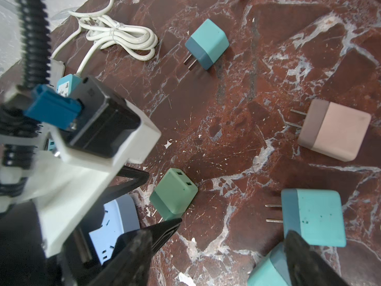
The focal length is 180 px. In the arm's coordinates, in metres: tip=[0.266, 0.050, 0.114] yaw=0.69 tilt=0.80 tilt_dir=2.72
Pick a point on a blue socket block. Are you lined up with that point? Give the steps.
Blue socket block: pixel (116, 224)
Spot straight below the gripper: (255, 210)
Gap right in the picture ≈ -0.171 m
Gap up in the picture ≈ -0.021 m
Picture right, in the arm's axes = (cos(yaw), sin(yaw)) = (cos(0.69), sin(0.69)) = (0.771, 0.637)
Picture up, in the arm's axes = (-sin(yaw), cos(yaw)) = (-0.637, 0.771)
Move = gap right * picture right + gap up * picture up = -0.171 * (0.771, 0.637) + (-0.021) * (-0.637, 0.771) = (-0.118, -0.125) m
Goal = tip + move = (0.266, 0.050) + (-0.118, -0.125) = (0.148, -0.075) m
Distance to move = sqrt((-0.118)^2 + (-0.125)^2) = 0.172 m
Lined up (within 0.02 m)? 0.172 >= 0.02, so no
